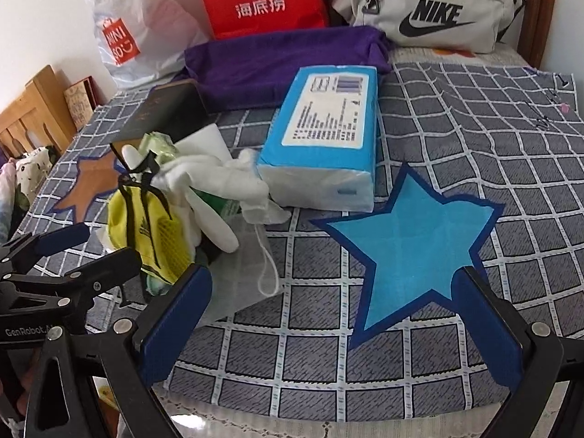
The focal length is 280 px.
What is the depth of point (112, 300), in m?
0.192
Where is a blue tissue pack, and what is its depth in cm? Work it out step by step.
Position in the image: (317, 156)
Endpoints: (268, 135), (376, 139)
Span in the image = √((376 − 268)² + (139 − 135)²) = 108 px
True span ≈ 8.8 cm
Distance from the camera = focal length × true span / span in the image = 280 × 8.8 / 108 = 22.8 cm
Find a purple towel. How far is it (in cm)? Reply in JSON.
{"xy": [251, 71], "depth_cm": 41.4}
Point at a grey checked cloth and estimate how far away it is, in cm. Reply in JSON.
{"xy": [495, 133], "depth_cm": 28.3}
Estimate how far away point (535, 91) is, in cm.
35.4
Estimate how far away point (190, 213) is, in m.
0.190
